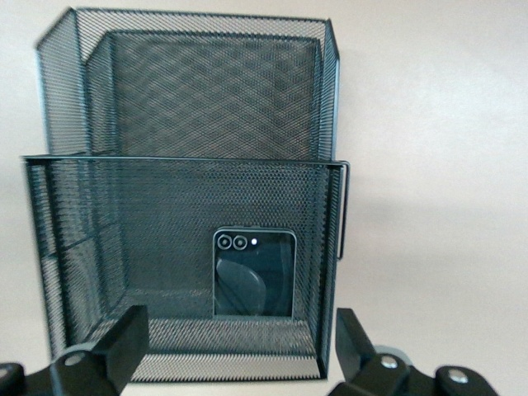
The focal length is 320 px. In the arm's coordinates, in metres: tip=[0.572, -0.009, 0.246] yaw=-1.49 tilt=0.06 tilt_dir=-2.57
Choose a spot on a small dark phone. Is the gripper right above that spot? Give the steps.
Small dark phone: at (253, 259)
Spot straight below the gripper: (248, 248)
Offset right in the image ≈ 0.004 m
Offset up in the image ≈ -0.010 m
Image right, in the arm's axes = (cos(yaw), sin(yaw)) = (cos(-1.49), sin(-1.49)) = (0.081, -0.997)
Image up, in the arm's axes = (-sin(yaw), cos(yaw)) = (0.997, 0.081)
Move = offset right · image right + offset up · image up = 0.004 · (0.081, -0.997) + (-0.010) · (0.997, 0.081) = (-0.010, -0.005) m
Goal = tip + move = (0.572, -0.009) + (-0.010, -0.005) = (0.562, -0.014) m
Distance to move = √((-0.010)² + (-0.005)²) = 0.011 m
Lined up (within 0.02 m)? 0.011 < 0.02, so yes
